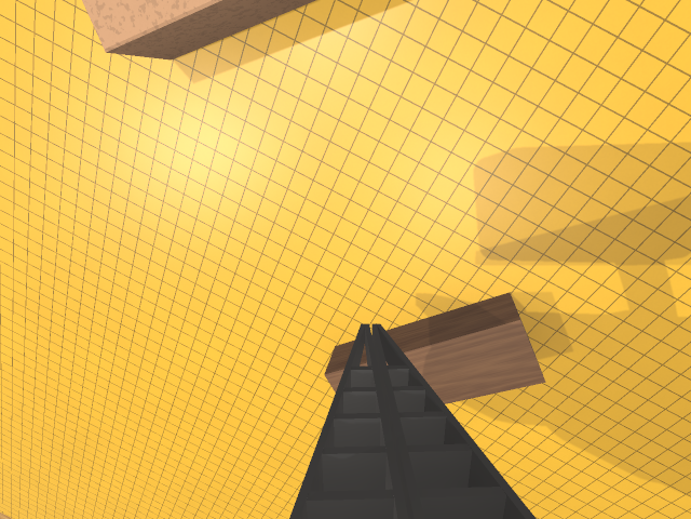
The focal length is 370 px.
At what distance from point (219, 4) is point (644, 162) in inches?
6.39

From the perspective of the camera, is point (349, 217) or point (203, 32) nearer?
point (203, 32)

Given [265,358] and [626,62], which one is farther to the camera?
[265,358]

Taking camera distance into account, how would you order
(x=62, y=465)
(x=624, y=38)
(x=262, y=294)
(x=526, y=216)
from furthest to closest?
(x=62, y=465)
(x=262, y=294)
(x=526, y=216)
(x=624, y=38)

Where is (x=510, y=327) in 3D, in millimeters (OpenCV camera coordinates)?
(69, 28, 156)

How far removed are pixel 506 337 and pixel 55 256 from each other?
0.844 feet

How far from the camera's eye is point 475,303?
18.0 cm

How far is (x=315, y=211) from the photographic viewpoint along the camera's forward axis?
17.8cm

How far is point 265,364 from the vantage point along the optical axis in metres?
0.226

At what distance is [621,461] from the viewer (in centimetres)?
20.0

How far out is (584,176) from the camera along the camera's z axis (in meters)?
0.148

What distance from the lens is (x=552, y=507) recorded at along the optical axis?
22.5 cm

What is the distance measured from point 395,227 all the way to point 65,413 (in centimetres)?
30.5

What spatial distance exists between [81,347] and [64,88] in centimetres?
16.9

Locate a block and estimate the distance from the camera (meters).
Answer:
(462, 350), 0.165 meters

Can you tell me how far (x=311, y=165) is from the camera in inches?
6.67

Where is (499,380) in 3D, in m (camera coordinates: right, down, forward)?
(0.070, 0.054, 0.167)

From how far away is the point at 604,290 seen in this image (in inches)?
6.49
